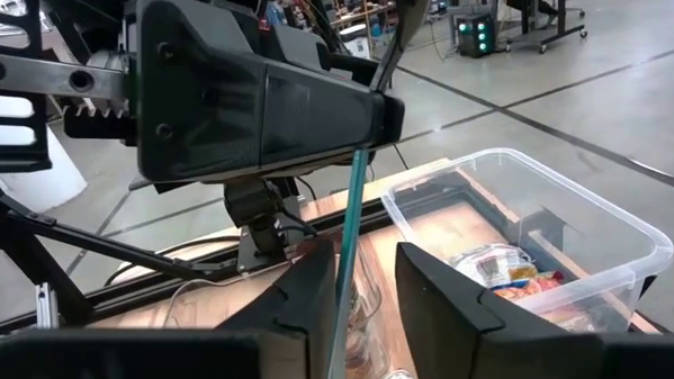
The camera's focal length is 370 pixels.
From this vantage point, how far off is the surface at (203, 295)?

Close to 64 cm.

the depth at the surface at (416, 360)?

The camera is 9 cm from the surface at (416, 360).

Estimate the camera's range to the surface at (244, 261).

That's 65 cm.

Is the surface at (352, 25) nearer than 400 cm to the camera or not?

no

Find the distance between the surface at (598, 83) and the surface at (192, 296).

355 cm or so.

